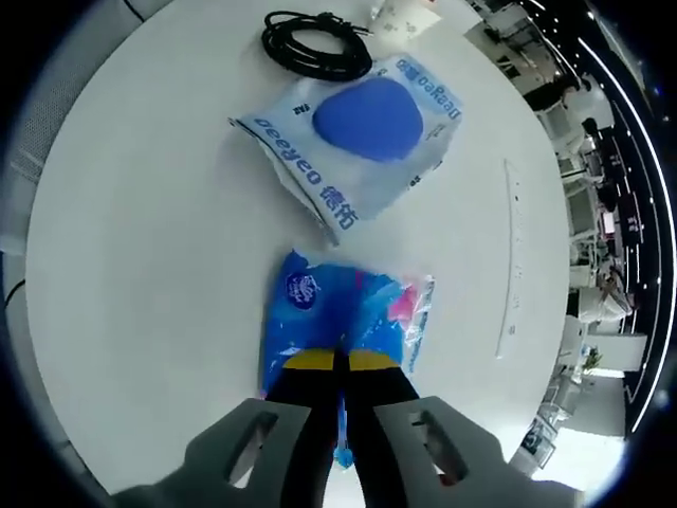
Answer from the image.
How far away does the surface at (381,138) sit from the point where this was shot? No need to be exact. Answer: The range from the camera to the surface at (381,138) is 153 mm.
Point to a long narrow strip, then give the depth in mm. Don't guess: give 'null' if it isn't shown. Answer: (513,259), 244 mm
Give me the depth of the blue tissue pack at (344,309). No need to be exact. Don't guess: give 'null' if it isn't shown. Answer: The distance between the lens and the blue tissue pack at (344,309) is 115 mm.
